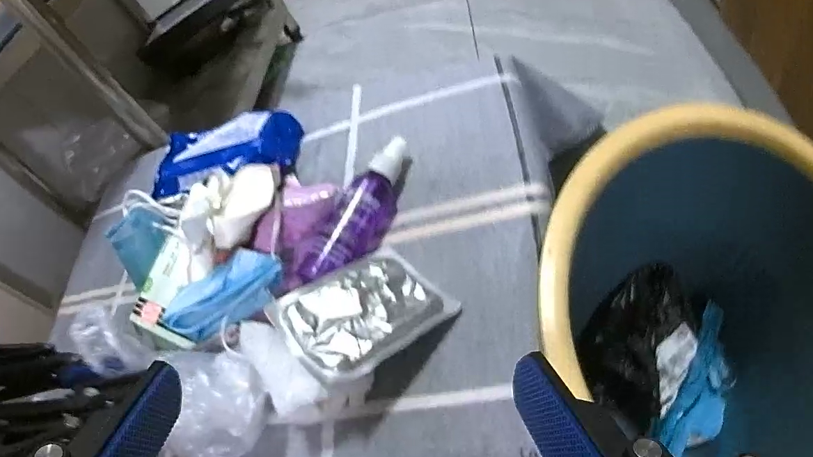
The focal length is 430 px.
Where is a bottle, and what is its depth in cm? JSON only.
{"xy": [361, 216], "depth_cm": 28.3}
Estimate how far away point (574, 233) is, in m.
0.209
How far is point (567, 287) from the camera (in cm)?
19.7
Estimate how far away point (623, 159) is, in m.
0.218
